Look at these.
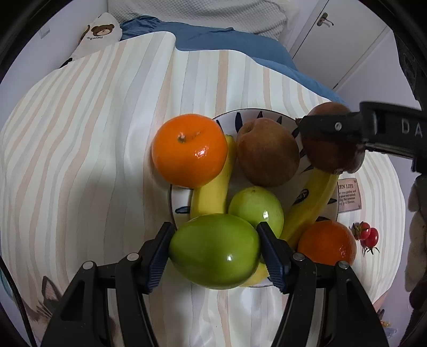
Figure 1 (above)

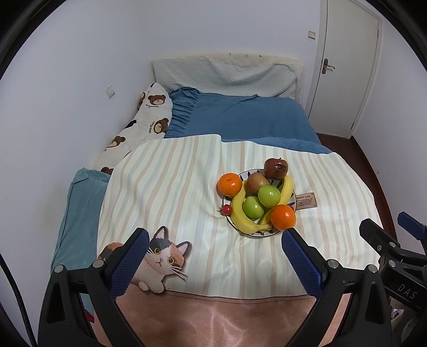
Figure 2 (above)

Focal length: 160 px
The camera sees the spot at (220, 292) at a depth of 29.8 cm.
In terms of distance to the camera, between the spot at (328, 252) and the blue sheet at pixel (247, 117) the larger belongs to the blue sheet at pixel (247, 117).
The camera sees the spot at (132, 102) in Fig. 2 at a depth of 116.5 cm.
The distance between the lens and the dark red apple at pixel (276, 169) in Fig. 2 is 38.0 cm.
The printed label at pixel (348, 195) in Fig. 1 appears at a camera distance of 17.4 cm.
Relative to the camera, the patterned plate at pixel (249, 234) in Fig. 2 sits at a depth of 37.5 cm.
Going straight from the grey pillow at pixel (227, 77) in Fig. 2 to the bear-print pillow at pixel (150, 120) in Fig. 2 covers 85.8 cm.
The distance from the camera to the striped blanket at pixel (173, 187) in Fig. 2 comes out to 44.1 cm.
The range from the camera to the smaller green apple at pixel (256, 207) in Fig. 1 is 13.2 cm.
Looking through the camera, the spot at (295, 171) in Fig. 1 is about 13.9 cm away.
